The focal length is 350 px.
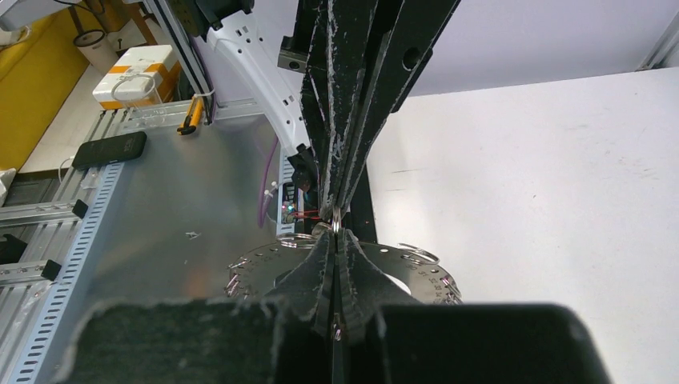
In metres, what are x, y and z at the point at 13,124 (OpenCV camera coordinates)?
(-1.751, -0.377, 1.834)

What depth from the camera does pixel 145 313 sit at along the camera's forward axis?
33 millimetres

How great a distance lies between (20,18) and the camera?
492 millimetres

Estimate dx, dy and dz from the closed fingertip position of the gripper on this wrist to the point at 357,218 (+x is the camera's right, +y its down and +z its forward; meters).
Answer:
(0.030, 0.022, 0.438)

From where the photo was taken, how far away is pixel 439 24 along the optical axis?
0.141 m

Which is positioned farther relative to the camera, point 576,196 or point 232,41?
point 576,196

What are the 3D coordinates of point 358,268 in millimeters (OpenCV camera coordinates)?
(5, 21, 99)

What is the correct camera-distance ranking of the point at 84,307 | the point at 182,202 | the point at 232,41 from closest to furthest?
1. the point at 232,41
2. the point at 84,307
3. the point at 182,202

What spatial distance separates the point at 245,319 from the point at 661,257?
0.669m

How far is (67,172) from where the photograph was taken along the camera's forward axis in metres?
0.723

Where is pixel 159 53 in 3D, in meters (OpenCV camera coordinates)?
(-0.640, -0.502, 1.215)

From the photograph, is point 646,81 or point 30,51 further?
point 30,51

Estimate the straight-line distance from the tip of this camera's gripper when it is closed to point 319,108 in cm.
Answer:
7.4

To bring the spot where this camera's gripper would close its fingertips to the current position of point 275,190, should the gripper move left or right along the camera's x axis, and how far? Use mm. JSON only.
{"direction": "left", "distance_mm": 117}

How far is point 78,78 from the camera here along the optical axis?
7.487 ft

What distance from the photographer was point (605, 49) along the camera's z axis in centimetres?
74.9

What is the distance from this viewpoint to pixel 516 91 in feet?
2.436

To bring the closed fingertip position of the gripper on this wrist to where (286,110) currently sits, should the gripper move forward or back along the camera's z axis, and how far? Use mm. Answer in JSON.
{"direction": "forward", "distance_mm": 332}

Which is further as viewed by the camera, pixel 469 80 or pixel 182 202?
pixel 469 80

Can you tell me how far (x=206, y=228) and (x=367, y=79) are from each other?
523 mm

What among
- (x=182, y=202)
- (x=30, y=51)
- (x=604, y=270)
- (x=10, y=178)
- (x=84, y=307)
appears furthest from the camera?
(x=30, y=51)

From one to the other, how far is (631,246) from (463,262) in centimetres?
25.1

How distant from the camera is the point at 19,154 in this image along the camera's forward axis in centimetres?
186.1

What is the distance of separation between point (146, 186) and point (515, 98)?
2.545 feet

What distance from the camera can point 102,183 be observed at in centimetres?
68.7

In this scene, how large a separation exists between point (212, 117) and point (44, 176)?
5.486ft

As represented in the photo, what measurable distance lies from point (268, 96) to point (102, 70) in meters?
2.471
